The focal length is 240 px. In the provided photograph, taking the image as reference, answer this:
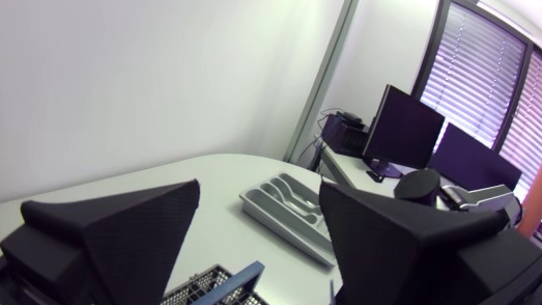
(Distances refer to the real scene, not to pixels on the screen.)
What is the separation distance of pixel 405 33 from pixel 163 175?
7.496 feet

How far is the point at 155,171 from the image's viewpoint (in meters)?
0.73

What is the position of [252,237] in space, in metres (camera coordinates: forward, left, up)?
(0.641, 0.053, -0.242)

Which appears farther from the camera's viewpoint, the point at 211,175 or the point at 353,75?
the point at 353,75

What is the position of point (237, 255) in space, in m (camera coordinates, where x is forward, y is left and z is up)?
(0.564, 0.084, -0.268)

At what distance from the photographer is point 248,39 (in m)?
0.84

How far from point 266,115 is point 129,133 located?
742 mm

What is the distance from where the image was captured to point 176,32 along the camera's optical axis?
587 mm

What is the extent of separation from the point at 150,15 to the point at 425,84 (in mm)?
2422

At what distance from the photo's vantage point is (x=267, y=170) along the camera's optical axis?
1.02m

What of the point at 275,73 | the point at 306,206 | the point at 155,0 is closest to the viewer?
the point at 155,0

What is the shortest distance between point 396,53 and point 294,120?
1.30 m

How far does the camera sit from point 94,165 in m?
0.56

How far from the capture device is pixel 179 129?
797 millimetres

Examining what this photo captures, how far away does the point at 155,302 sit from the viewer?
0.07 m

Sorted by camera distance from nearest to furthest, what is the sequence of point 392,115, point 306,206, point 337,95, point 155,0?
point 155,0 → point 306,206 → point 392,115 → point 337,95

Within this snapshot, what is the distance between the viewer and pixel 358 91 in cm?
210.1

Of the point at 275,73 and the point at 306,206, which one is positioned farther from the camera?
the point at 275,73

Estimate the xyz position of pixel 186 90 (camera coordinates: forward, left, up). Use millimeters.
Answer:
(736, 287, 205)

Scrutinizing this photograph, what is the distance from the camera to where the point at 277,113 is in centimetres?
130.9

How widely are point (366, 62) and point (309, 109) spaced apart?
1347mm

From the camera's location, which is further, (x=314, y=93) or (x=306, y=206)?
(x=314, y=93)

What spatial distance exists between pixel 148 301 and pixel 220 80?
2.803 feet
